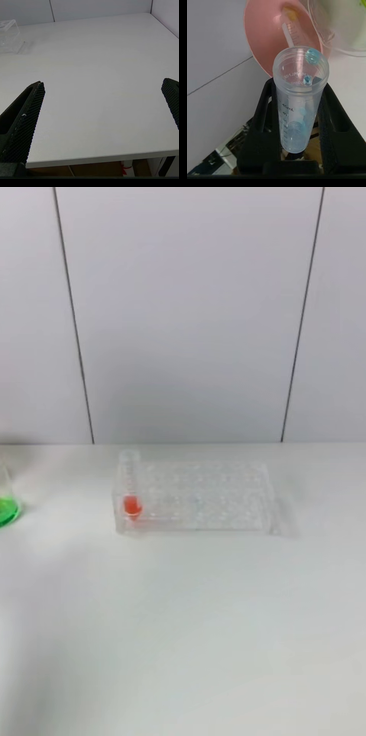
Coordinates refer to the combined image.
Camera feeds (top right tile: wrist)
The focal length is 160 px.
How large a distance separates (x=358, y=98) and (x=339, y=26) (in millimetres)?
131

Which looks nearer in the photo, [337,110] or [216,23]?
[337,110]

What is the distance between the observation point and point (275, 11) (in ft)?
0.846

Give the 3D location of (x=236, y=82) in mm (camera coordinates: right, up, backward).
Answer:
(-118, 20, -475)

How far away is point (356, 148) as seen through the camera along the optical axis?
0.221ft

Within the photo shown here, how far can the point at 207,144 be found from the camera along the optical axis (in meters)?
0.579

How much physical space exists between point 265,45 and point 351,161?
25.9 cm

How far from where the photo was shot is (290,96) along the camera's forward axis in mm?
100

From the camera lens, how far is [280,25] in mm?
276

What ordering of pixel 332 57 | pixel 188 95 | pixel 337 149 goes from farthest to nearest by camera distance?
pixel 188 95, pixel 332 57, pixel 337 149

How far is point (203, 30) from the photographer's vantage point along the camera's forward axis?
0.936 ft

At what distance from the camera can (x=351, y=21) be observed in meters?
0.221

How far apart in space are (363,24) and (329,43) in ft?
0.354

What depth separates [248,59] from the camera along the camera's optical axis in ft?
1.473

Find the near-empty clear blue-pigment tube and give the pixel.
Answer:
(299,99)

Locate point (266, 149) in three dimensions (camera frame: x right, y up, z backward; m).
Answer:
(-0.004, -0.026, -0.071)

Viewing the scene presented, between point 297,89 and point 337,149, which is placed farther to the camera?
point 297,89

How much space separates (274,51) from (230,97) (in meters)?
0.264
